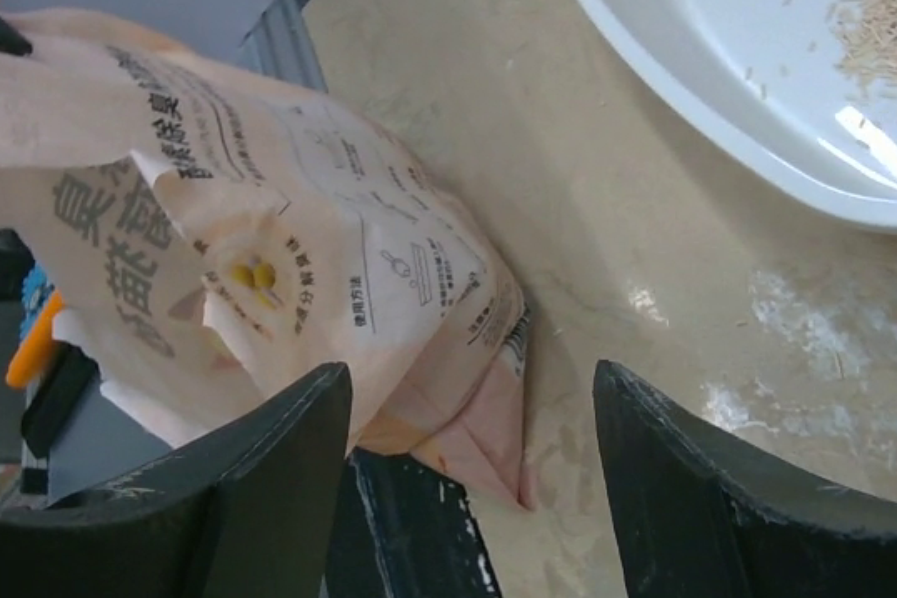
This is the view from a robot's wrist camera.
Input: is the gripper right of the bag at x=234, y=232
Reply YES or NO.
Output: YES.
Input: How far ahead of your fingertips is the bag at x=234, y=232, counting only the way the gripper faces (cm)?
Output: About 7cm.
